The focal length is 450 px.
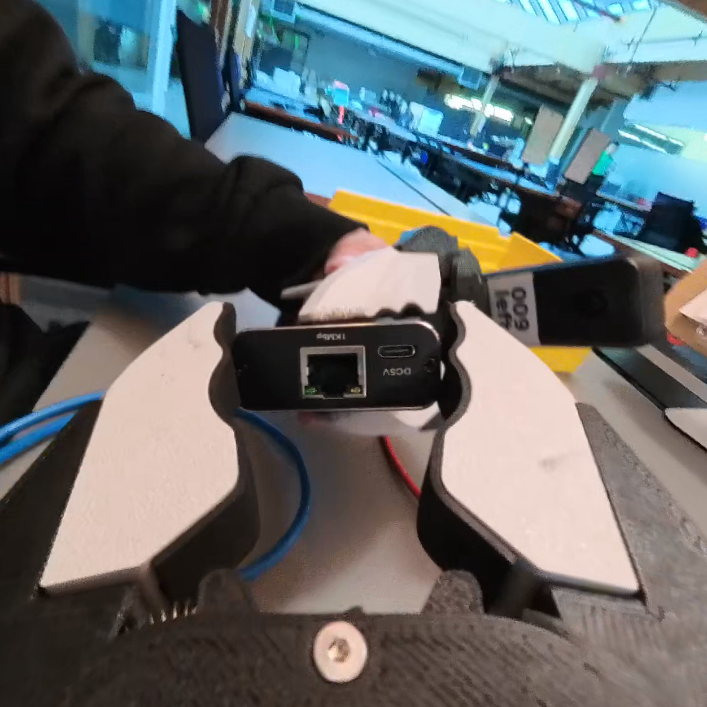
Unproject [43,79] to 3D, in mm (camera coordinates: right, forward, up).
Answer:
(-200, 280, 177)

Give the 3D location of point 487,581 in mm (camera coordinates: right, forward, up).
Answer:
(20, 70, -34)

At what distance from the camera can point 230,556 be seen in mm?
75

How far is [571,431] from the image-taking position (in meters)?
0.085

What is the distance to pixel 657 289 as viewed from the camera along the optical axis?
8.11 inches

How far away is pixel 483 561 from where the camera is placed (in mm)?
69

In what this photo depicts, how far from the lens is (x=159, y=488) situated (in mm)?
72

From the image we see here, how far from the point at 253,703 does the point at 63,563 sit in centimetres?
3.4

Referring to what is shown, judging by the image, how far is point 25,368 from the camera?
32.2 cm

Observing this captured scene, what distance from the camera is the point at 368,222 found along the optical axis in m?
0.602

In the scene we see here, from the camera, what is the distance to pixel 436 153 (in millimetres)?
4162

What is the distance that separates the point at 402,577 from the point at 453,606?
0.626ft

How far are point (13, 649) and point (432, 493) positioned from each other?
0.058 metres

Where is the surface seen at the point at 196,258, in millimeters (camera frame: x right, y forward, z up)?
(-109, 310, 66)

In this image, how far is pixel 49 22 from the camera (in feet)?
0.936
